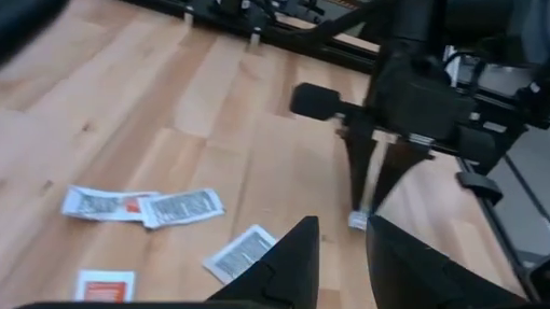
Question: how much do we shift the wrist sideways to center the fingers on the small white packet at (230, 262)
Answer: Left: 2.8 in

Question: Would a 7 in advance of the TCP along its approach vector fall short of the small white packet at (230, 262)? True or false?
Answer: False

Question: Should the gripper go up or down in the onboard camera view so it's aimed squarely at the small white packet at (230, 262)?
Answer: Down

